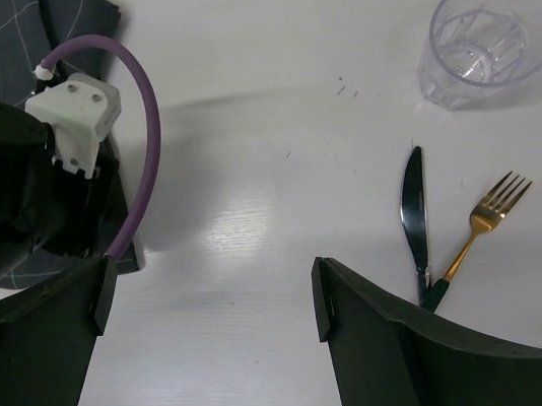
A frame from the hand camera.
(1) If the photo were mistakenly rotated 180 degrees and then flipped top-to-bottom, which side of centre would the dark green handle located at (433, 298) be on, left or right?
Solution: Left.
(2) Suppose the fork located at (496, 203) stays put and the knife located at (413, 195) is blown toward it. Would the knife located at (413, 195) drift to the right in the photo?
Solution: Yes.
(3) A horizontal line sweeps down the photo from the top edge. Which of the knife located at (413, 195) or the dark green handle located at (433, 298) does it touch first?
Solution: The knife.
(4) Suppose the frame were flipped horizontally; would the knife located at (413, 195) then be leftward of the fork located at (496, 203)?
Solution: No.
